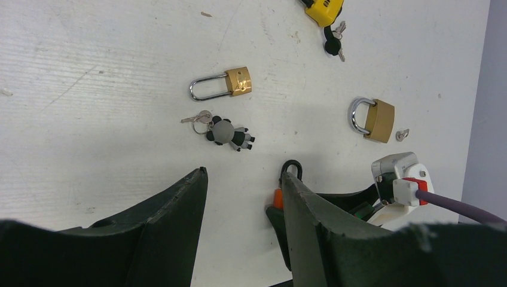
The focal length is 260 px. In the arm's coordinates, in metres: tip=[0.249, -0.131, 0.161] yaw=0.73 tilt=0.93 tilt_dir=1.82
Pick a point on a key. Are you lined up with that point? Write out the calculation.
Key: at (205, 116)
Spot straight below the gripper: (174, 150)
Offset right in the image: about 0.033 m
Offset up in the image: about 0.037 m
Image right, in the arm's axes = (cos(yaw), sin(yaw)) = (cos(0.73), sin(0.73)) = (0.745, 0.667)
Image up, in the arm's axes = (-sin(yaw), cos(yaw)) = (-0.667, 0.745)
Move = offset right * image right + offset up * image up = 0.033 * (0.745, 0.667) + 0.037 * (-0.667, 0.745) = (0.000, 0.050) m
Goal = tip + move = (0.249, -0.131) + (0.000, 0.050) = (0.249, -0.081) m
Length of the move = sqrt(0.000^2 + 0.050^2) = 0.050 m
Lined up (within 0.02 m)? 0.050 >= 0.02, so no
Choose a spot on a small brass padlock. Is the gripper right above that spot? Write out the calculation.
Small brass padlock: at (238, 81)
Spot straight below the gripper: (174, 150)
Offset right in the image: about 0.069 m
Offset up in the image: about 0.077 m
Image right, in the arm's axes = (cos(yaw), sin(yaw)) = (cos(0.73), sin(0.73)) = (0.745, 0.667)
Image up, in the arm's axes = (-sin(yaw), cos(yaw)) = (-0.667, 0.745)
Move = offset right * image right + offset up * image up = 0.069 * (0.745, 0.667) + 0.077 * (-0.667, 0.745) = (0.000, 0.103) m
Goal = tip + move = (0.249, -0.131) + (0.000, 0.103) = (0.249, -0.028) m
Length of the move = sqrt(0.000^2 + 0.103^2) = 0.103 m
Lined up (within 0.02 m)? 0.103 >= 0.02, so no
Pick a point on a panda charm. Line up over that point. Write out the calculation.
Panda charm: at (224, 134)
Spot straight below the gripper: (174, 150)
Offset right in the image: about 0.052 m
Offset up in the image: about 0.016 m
Image right, in the arm's axes = (cos(yaw), sin(yaw)) = (cos(0.73), sin(0.73)) = (0.745, 0.667)
Image up, in the arm's axes = (-sin(yaw), cos(yaw)) = (-0.667, 0.745)
Move = offset right * image right + offset up * image up = 0.052 * (0.745, 0.667) + 0.016 * (-0.667, 0.745) = (0.028, 0.047) m
Goal = tip + move = (0.249, -0.131) + (0.028, 0.047) = (0.277, -0.084) m
Length of the move = sqrt(0.028^2 + 0.047^2) = 0.055 m
Already lined up (within 0.02 m)? 0.055 >= 0.02, so no
